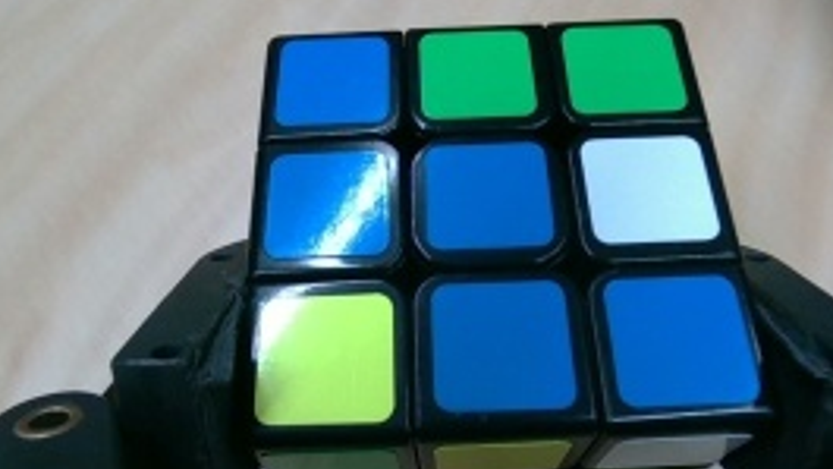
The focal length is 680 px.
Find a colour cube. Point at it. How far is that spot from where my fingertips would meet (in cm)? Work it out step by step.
Where the fingertips would meet: pixel (495, 317), depth ~ 11.2 cm
Colour cube: pixel (501, 347), depth ~ 7.5 cm
Ahead = object depth - fingertip depth = 7.5 - 11.2 = -3.7 cm
Right of the fingertips ~ -0.2 cm
Down from the fingertips ~ 0.3 cm
Straight-line distance = sqrt(ahead**2 + right**2 + down**2) = sqrt((-3.7)**2 + (-0.2)**2 + 0.3**2) = 3.7 cm
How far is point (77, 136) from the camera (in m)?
0.160
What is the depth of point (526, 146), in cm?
8.6
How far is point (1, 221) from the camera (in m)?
0.151
